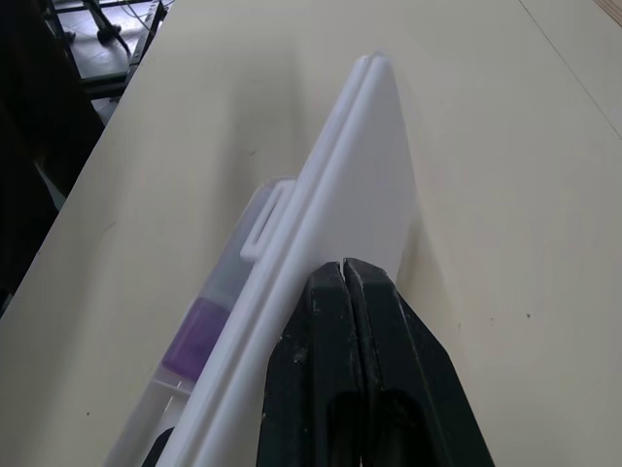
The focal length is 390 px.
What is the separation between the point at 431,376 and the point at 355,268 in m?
0.03

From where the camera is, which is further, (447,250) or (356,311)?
(447,250)

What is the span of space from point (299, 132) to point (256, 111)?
0.05 meters

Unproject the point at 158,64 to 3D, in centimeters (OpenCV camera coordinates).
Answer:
(-15.7, -18.1, 40.3)

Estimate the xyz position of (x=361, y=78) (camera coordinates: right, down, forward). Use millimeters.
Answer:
(17, -49, 119)

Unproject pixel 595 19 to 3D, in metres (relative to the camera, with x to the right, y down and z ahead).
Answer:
(0.267, -0.199, 0.348)

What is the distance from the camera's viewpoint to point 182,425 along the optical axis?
0.07 metres

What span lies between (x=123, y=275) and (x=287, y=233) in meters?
0.18

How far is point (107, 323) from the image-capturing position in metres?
0.21

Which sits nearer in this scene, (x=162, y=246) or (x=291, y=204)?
(x=291, y=204)

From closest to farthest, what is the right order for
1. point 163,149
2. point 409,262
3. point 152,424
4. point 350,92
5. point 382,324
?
point 382,324
point 350,92
point 152,424
point 409,262
point 163,149

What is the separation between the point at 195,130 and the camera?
320 millimetres

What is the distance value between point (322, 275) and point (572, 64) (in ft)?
1.15

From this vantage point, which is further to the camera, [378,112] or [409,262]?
[409,262]

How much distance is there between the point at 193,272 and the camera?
22.6cm

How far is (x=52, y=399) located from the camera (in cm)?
18.9

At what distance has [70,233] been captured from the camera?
262 millimetres

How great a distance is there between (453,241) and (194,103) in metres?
0.26

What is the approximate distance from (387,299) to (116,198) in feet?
0.85

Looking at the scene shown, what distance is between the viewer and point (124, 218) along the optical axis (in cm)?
26.4

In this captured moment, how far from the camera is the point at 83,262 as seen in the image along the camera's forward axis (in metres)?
0.24

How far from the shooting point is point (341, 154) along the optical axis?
0.10 m

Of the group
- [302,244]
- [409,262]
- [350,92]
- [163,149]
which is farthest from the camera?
[163,149]
